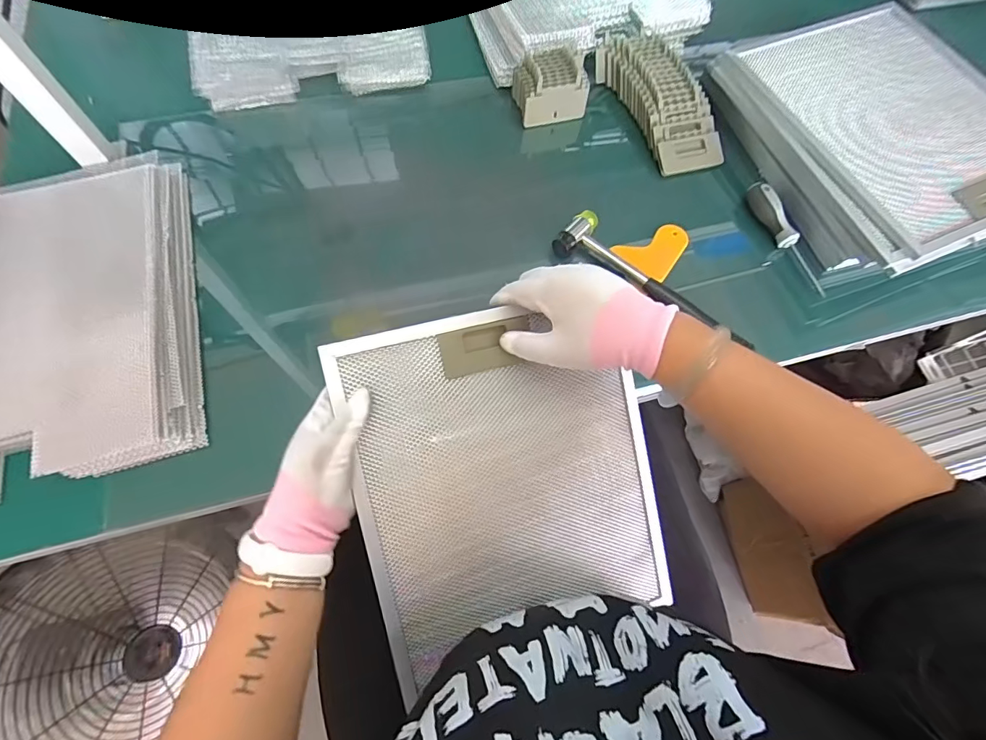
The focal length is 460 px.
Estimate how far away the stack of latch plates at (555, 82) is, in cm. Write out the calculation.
Edges: (550, 48), (550, 125)
Actual size ≈ 10.0 cm
Apparent size = 125 − 48 = 77 px
Depth = focal length × actual size ÷ apparent size = 460 × 10.0 ÷ 77 = 59.7 cm
